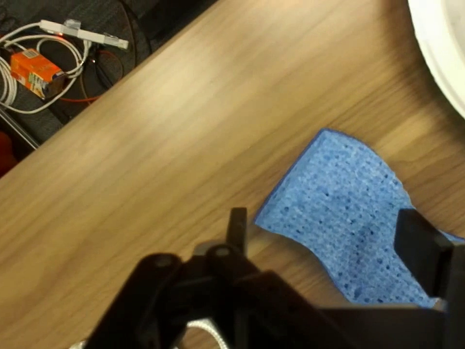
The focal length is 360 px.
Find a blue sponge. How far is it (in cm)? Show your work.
Location: (339, 197)
Opposite edges: (329, 275), (402, 186)
Apparent span = sqrt((402 - 329)^2 + (275 - 186)^2) = 115 px
Actual span ≈ 6.2 cm
Depth = focal length * actual span / apparent span = 360 * 6.2 / 115 = 19.4 cm
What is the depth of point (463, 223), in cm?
21.6
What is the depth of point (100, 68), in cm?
121.9
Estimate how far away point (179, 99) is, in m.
0.203
